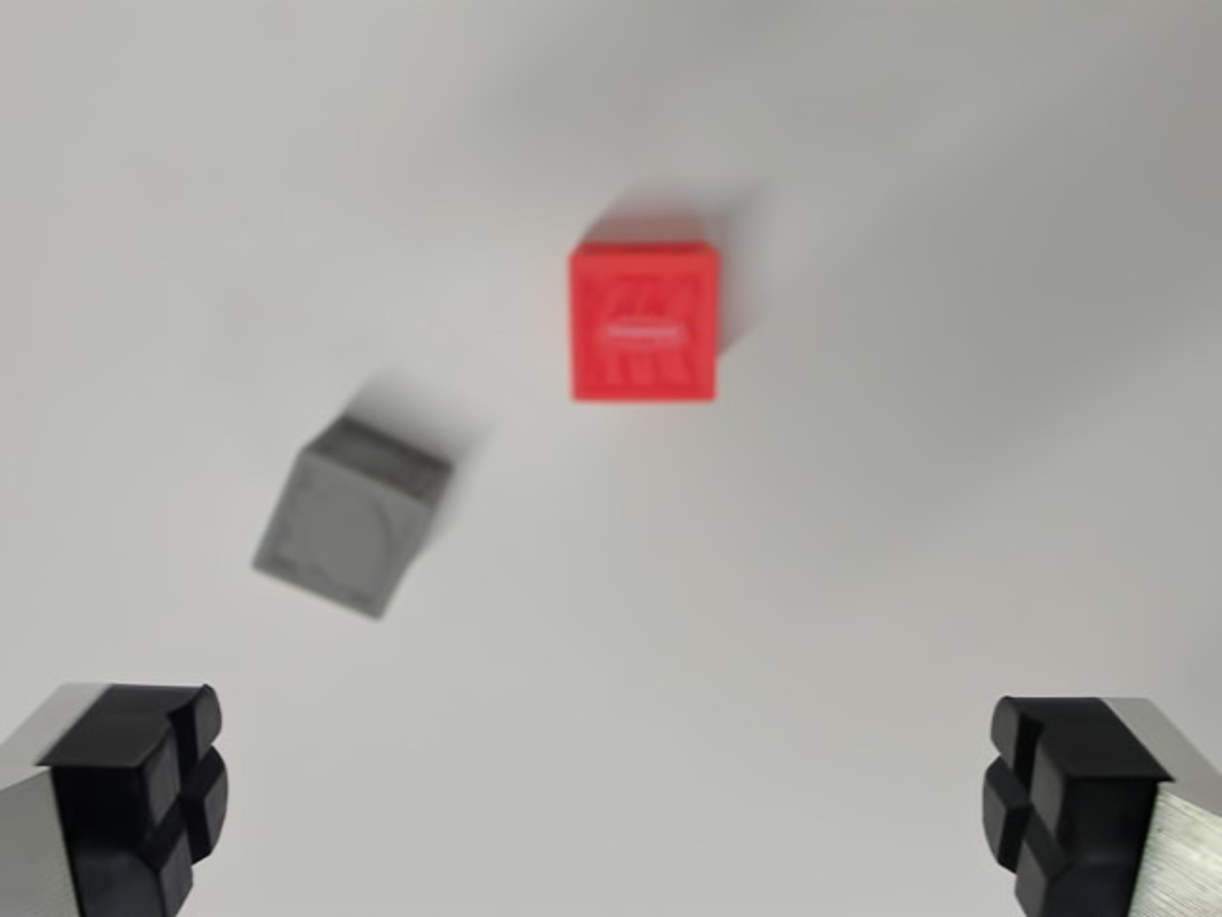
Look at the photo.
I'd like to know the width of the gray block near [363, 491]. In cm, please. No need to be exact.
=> Something like 6 centimeters.
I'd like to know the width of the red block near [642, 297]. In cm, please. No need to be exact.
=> Something like 5 centimeters.
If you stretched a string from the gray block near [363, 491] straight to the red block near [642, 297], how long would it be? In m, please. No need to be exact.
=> It comes to 0.13 meters.
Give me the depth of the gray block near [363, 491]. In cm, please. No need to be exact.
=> Its depth is about 37 centimeters.
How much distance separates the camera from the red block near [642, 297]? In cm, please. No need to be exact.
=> 35 centimeters from the camera.
